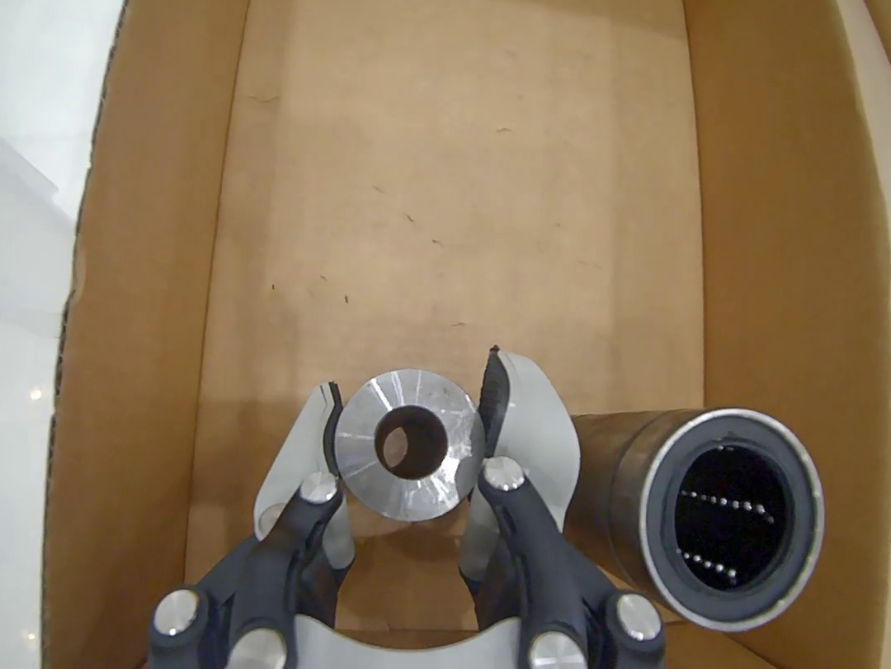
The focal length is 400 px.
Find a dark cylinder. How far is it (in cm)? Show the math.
Location: (703, 509)
Edges: (695, 410), (695, 622)
Span in the image = 622 - 410 = 212 px
Physical span ≈ 4.7 cm
Depth = focal length · physical span / span in the image = 400 · 4.7 / 212 = 8.9 cm
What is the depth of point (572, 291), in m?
0.159
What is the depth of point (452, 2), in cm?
16.1
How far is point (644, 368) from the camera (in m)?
0.160
